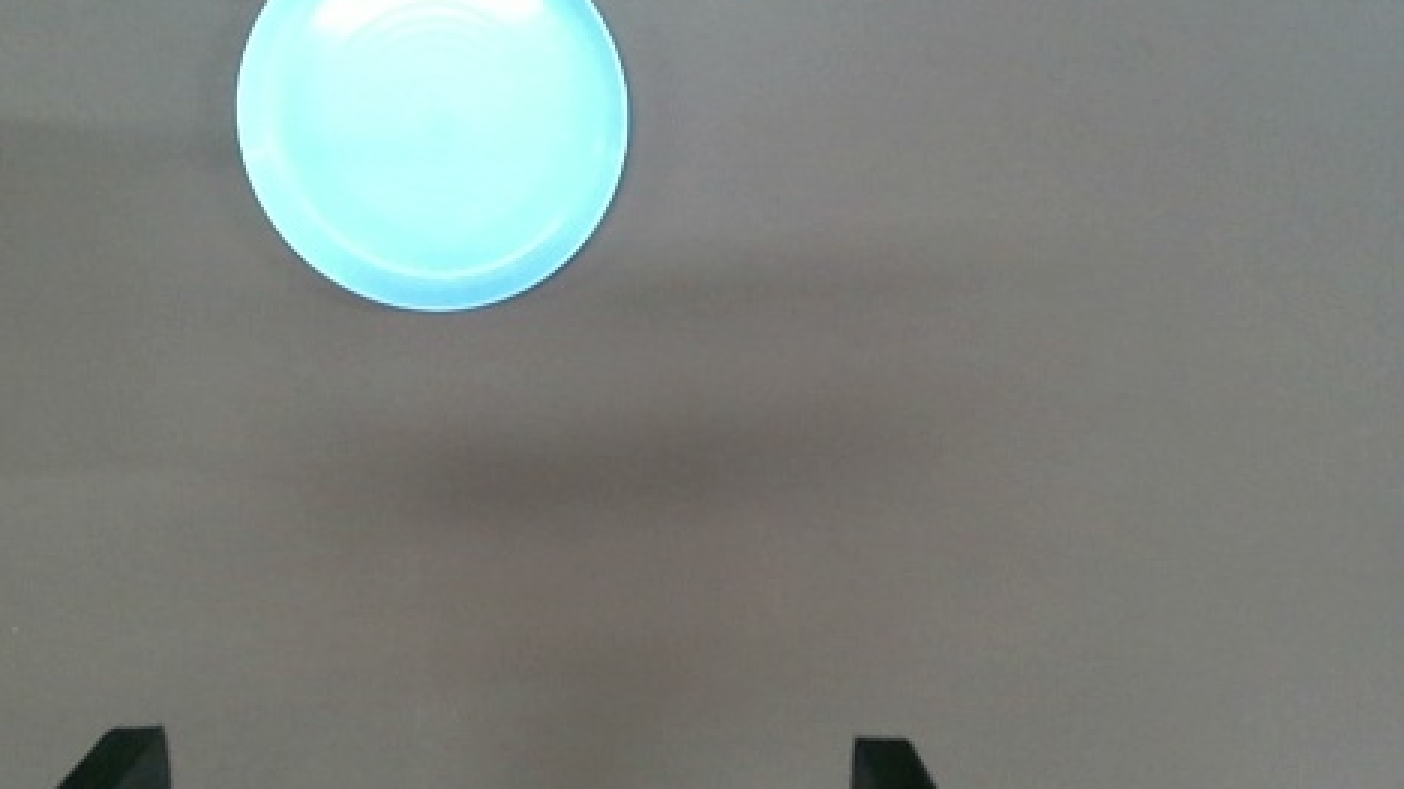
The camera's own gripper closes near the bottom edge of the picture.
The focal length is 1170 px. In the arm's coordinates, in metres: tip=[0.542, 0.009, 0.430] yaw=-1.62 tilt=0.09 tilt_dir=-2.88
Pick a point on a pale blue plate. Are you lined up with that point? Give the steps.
Pale blue plate: at (433, 121)
Going straight down, the gripper lands at: (545, 292)
Offset right in the picture ~ -0.053 m
Offset up in the picture ~ 0.085 m
Picture right, in the arm's axes = (cos(yaw), sin(yaw)) = (cos(-1.62), sin(-1.62)) = (-0.049, -0.999)
Picture up, in the arm's axes = (-sin(yaw), cos(yaw)) = (0.999, -0.049)
Move = offset right * picture right + offset up * picture up = -0.053 * (-0.049, -0.999) + 0.085 * (0.999, -0.049) = (0.088, 0.049) m
Goal = tip + move = (0.542, 0.009) + (0.088, 0.049) = (0.630, 0.058) m
Distance to move = sqrt(0.088**2 + 0.049**2) = 0.101 m
Lined up (within 0.02 m)? 0.101 >= 0.02, so no
